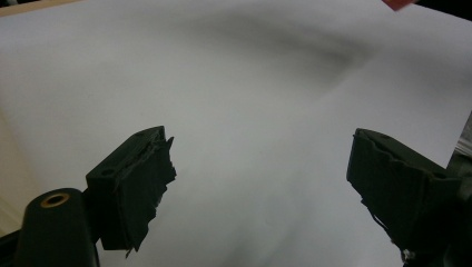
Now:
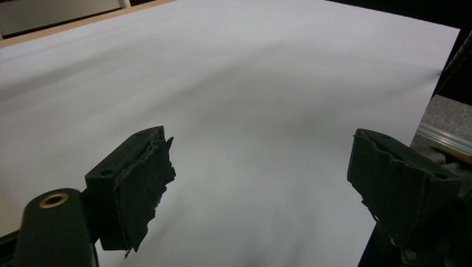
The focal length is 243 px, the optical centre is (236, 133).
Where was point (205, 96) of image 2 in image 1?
[233, 82]
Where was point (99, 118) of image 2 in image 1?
[123, 96]
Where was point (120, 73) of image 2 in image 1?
[144, 50]
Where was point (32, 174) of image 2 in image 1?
[55, 150]
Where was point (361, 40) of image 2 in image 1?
[398, 35]
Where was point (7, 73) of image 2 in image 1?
[26, 40]
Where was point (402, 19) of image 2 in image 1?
[443, 15]
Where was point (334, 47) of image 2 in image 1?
[369, 40]
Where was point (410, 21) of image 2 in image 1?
[451, 18]
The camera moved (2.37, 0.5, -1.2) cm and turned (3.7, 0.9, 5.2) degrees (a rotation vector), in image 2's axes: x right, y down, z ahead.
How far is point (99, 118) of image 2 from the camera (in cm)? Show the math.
In image 1: (123, 96)
Lens distortion: small
Corrected for the turn = (123, 96) rotated by (-3.7, -0.9, -5.2) degrees = (117, 122)
Parallax in x = 117 - 99 = 18 px
Pixels from centre = 117 - 236 = -119 px
Depth = (focal length * move right - pixels from centre * move ahead) / parallax = (243 * 2.37 - (-119) * (-1.2)) / 18 = (575.91 - 142.8) / 18 = 433.11 / 18 = 24.1 cm
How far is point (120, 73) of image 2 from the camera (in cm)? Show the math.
In image 1: (144, 50)
Lens distortion: small
Corrected for the turn = (144, 50) rotated by (-3.7, -0.9, -5.2) degrees = (135, 75)
Parallax in x = 135 - 120 = 15 px
Pixels from centre = 135 - 236 = -101 px
Depth = (focal length * move right - pixels from centre * move ahead) / parallax = (243 * 2.37 - (-101) * (-1.2)) / 15 = (575.91 - 121.2) / 15 = 454.71 / 15 = 30.3 cm
